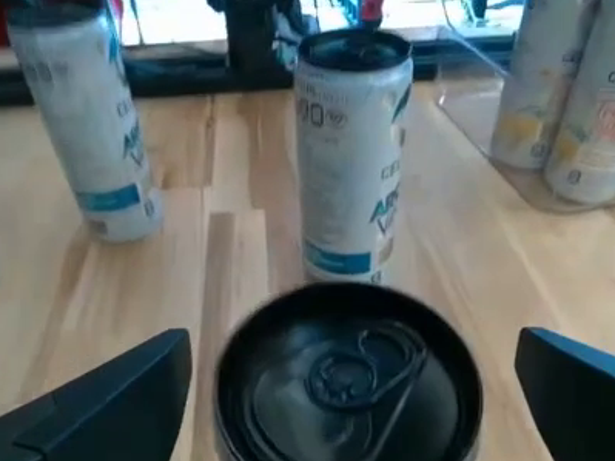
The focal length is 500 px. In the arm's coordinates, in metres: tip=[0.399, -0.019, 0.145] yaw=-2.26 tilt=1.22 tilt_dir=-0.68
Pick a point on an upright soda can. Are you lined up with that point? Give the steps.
Upright soda can: at (347, 389)
Going straight down, the gripper lands at: (360, 346)
Gap right in the picture ≈ -0.004 m
Gap up in the picture ≈ -0.012 m
Picture right, in the arm's axes = (cos(yaw), sin(yaw)) = (cos(-2.26), sin(-2.26)) = (-0.636, -0.772)
Picture up, in the arm's axes = (-sin(yaw), cos(yaw)) = (0.772, -0.636)
Move = gap right × picture right + gap up × picture up = -0.004 × (-0.636, -0.772) + (-0.012) × (0.772, -0.636) = (-0.007, 0.011) m
Goal = tip + move = (0.399, -0.019) + (-0.007, 0.011) = (0.392, -0.008) m
Distance to move = √((-0.007)² + 0.011²) = 0.013 m
Lined up (within 0.02 m)? 0.013 < 0.02, so yes
